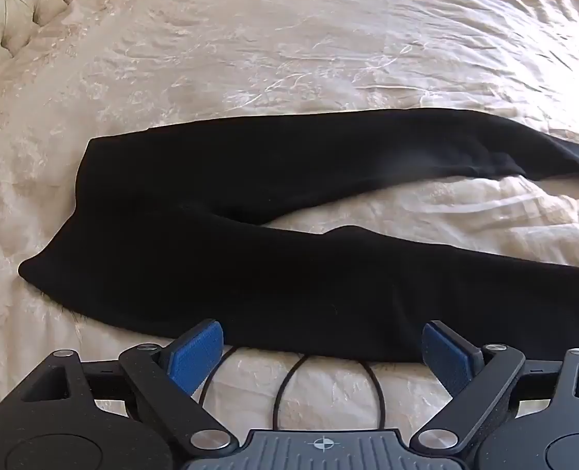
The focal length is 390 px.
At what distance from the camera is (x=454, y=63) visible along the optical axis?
624 millimetres

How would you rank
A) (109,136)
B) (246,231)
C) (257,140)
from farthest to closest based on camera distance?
1. (109,136)
2. (257,140)
3. (246,231)

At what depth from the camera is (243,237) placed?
426mm

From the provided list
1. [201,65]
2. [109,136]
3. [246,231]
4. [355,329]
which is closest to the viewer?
[355,329]

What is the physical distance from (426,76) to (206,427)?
678mm

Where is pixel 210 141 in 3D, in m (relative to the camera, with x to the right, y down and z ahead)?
(-0.116, -0.136, 0.543)

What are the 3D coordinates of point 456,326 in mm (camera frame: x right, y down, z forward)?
(166, 93, 352)

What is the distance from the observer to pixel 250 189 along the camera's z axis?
0.485 m

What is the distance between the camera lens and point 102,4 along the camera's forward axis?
0.942 meters

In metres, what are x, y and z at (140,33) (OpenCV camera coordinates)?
(-0.411, -0.536, 0.874)

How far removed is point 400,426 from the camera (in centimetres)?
30.1

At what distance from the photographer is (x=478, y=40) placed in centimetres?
68.4

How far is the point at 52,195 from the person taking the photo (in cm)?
57.0

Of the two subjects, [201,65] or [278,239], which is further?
[201,65]

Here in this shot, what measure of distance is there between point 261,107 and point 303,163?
0.170 metres

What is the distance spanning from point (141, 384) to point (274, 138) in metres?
0.483

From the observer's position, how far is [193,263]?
0.428 m

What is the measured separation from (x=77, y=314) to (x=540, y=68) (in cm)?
90.5

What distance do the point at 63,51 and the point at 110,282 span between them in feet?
2.388

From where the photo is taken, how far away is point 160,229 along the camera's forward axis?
46.5 cm

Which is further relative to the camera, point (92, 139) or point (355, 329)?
point (92, 139)

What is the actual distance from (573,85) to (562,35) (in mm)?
310
